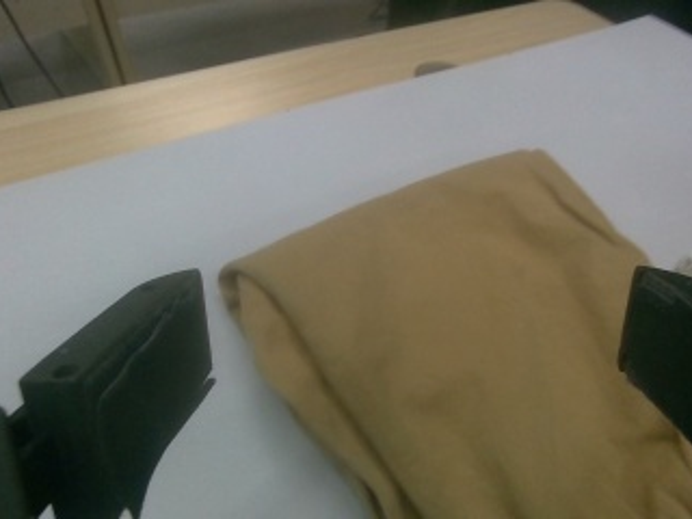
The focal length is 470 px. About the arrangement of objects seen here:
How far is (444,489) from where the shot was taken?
13.8 cm

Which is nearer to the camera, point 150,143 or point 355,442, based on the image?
point 355,442

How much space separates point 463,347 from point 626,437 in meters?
0.062

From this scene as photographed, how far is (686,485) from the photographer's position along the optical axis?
0.140 m

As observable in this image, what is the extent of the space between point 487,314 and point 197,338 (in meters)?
0.124

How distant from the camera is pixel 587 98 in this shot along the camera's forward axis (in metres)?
0.334

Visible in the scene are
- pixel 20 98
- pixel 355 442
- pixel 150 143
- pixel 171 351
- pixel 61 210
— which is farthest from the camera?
pixel 20 98

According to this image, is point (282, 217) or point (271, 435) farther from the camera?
point (282, 217)

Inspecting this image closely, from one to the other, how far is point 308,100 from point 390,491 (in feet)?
0.891

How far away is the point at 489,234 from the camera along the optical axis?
215 mm

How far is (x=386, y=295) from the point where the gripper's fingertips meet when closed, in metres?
0.074

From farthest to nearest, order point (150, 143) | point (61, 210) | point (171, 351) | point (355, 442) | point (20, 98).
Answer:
point (20, 98), point (150, 143), point (61, 210), point (355, 442), point (171, 351)

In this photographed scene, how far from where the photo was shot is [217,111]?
1.048 feet

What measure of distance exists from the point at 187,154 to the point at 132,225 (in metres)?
0.056

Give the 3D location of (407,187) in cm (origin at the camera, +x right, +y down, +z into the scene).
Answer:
(3.1, -3.6, 23.4)

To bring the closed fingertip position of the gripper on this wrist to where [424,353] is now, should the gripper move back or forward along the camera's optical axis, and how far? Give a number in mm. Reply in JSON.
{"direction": "forward", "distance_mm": 55}

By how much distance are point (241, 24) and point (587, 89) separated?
155.4cm

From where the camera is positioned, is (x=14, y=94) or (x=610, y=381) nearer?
(x=610, y=381)

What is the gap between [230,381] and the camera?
17.9 centimetres

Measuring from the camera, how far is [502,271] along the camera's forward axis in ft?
0.657

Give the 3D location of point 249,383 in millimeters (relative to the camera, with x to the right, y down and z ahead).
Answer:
(-36, 47, 180)

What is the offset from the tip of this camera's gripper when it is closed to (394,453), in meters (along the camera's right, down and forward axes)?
(0.000, 0.053, 0.032)

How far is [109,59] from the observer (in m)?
1.258

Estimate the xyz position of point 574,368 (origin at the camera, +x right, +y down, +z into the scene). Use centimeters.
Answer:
(8.6, 4.1, 17.2)

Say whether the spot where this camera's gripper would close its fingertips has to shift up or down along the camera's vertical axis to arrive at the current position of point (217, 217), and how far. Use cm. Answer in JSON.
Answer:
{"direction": "up", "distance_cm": 2.8}

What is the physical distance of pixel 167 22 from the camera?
1.561 metres
